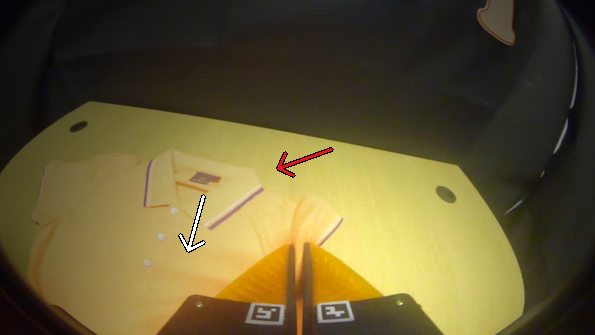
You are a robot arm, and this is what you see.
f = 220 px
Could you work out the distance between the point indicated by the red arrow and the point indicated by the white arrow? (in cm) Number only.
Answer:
19.6
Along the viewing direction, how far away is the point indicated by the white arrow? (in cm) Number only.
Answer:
18.4
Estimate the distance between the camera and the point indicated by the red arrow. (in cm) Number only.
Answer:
33.4
